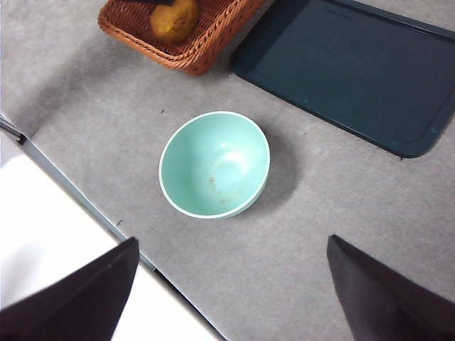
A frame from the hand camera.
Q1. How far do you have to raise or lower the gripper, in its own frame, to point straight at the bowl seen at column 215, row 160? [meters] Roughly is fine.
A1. down: 0.06

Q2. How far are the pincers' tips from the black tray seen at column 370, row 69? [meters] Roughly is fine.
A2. 0.34

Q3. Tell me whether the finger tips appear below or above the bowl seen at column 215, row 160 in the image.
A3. below

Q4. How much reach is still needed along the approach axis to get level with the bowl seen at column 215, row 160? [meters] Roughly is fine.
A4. 0.26

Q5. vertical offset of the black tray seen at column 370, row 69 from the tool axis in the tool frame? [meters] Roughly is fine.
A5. up: 0.05

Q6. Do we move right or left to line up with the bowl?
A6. left

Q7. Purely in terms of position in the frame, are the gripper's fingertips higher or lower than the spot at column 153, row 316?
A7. higher

